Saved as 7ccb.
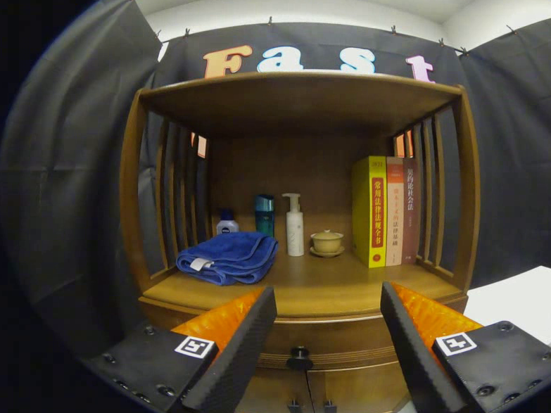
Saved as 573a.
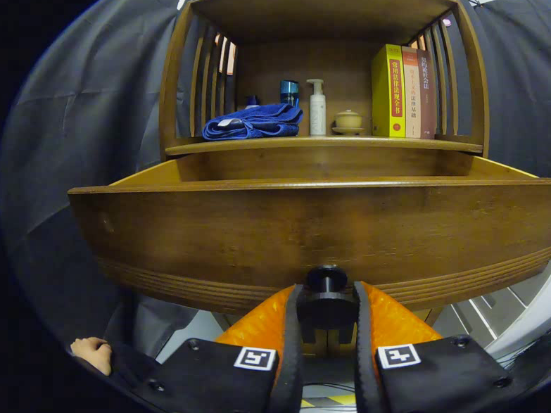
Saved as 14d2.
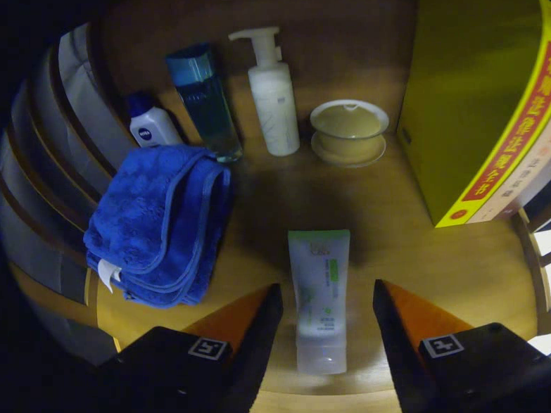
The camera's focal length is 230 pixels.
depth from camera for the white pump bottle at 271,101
21.8 cm
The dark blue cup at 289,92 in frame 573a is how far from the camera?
54.8 cm
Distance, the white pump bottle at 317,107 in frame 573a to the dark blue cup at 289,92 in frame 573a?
9.2 cm
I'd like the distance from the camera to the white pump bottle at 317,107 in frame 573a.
56.2 cm
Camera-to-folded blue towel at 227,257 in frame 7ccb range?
42.3 cm
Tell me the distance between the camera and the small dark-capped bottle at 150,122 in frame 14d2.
24.3 cm
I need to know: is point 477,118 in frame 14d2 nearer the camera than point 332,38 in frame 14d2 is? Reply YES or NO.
YES
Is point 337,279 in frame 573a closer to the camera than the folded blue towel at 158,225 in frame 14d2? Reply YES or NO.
YES
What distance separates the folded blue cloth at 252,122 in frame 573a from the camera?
40.8 cm
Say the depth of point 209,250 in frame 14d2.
21.3 cm
